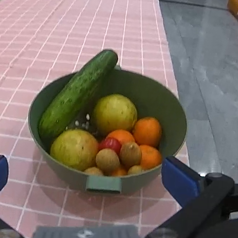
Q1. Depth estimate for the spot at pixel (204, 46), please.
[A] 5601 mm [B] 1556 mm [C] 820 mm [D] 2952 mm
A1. B

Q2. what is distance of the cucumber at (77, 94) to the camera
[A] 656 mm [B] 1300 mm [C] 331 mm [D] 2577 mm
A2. C

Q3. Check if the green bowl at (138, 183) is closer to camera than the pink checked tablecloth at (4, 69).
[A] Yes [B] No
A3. A

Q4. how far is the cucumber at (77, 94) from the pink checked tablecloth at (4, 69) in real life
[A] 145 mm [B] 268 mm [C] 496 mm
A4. B

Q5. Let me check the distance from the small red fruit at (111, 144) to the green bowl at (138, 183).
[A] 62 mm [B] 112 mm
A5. A

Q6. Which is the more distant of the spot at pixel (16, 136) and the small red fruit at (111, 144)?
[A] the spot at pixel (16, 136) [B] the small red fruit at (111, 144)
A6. A

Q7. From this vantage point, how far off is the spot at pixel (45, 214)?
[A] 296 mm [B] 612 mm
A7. A

